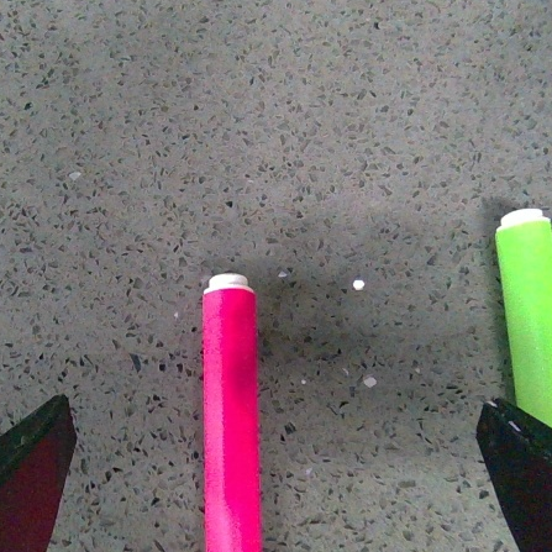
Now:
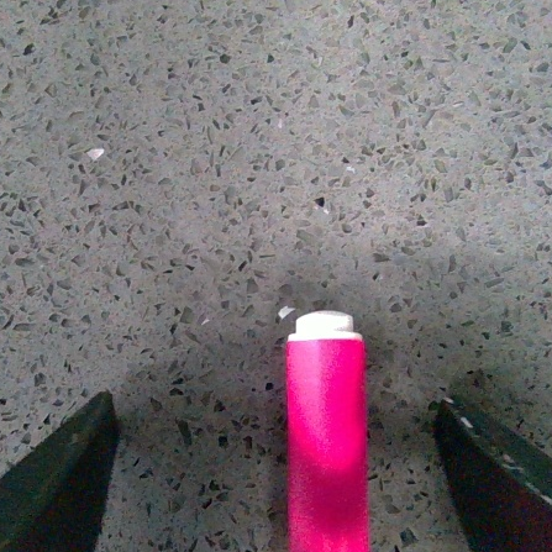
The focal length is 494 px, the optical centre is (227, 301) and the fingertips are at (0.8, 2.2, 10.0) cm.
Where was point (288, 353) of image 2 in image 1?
[203, 303]
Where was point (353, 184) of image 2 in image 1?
[253, 191]
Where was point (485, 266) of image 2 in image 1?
[344, 244]
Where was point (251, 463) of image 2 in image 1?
[181, 381]
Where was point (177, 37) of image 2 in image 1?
[131, 95]
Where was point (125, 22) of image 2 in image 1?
[95, 85]
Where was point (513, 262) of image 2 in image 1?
[363, 241]
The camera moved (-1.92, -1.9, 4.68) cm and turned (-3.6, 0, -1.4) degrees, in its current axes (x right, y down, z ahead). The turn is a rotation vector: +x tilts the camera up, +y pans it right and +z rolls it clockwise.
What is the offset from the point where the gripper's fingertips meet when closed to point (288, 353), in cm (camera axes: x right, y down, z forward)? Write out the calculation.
Match in image 1: (203, 303)
Lens distortion: small
With the camera's turn undone = (203, 303) rotated by (3.6, 0, 1.4) degrees = (203, 271)
Shift in x = 203 - 288 = -85 px
Pixels from centre = 203 - 227 = -24 px
Depth = (focal length * move right - pixels from centre * move ahead) / shift = (494 * (-1.92) - (-24) * 4.68) / (-85) = (-948.48 - (-112.32)) / (-85) = -836.16 / (-85) = 9.8 cm
Right of the camera = (x - centre x) * depth / focal length = (288 - 227) * 9.8 / 494 = 1.2 cm
Down from the camera = (y - centre y) * depth / focal length = (353 - 301) * 9.8 / 494 = 1.0 cm
Offset = (right, down, depth) - fingertips = (1.2, 1.0, 9.8) - (0.8, 2.2, 10.0) = (0.4, -1.2, -0.2) cm
Would the fingertips close on that exact spot? maybe
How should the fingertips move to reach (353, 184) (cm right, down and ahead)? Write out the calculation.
Match in image 1: (253, 191)
Lens distortion: small
With the camera's turn undone = (253, 191) rotated by (3.6, 0, 1.4) degrees = (257, 159)
Shift in x = 257 - 353 = -96 px
Pixels from centre = 257 - 227 = 30 px
Depth = (focal length * move right - pixels from centre * move ahead) / shift = (494 * (-1.92) - 30 * 4.68) / (-96) = (-948.48 - 140.4) / (-96) = -1088.88 / (-96) = 11.3 cm
Right of the camera = (x - centre x) * depth / focal length = (353 - 227) * 11.3 / 494 = 2.9 cm
Down from the camera = (y - centre y) * depth / focal length = (184 - 301) * 11.3 / 494 = -2.7 cm
Offset = (right, down, depth) - fingertips = (2.9, -2.7, 11.3) - (0.8, 2.2, 10.0) = (2.1, -4.9, 1.3) cm
Would the fingertips close on that exact spot? no
